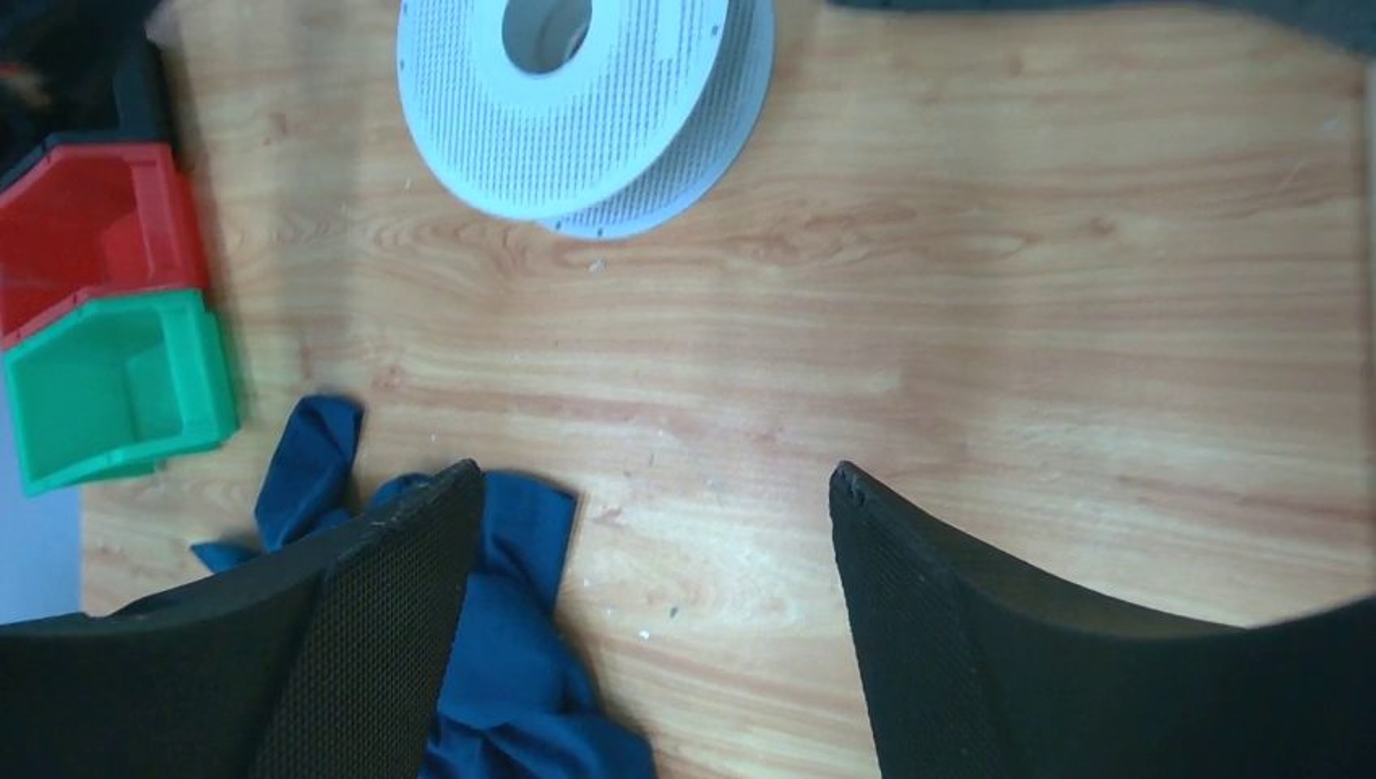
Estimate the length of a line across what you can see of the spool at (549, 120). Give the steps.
Physical span ≈ 19.2 cm
Edge pixels: (406, 120), (755, 120)
Span in pixels = 755 − 406 = 349 px
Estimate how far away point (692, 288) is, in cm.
38.9
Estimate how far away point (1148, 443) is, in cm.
29.9
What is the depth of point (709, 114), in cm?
34.4
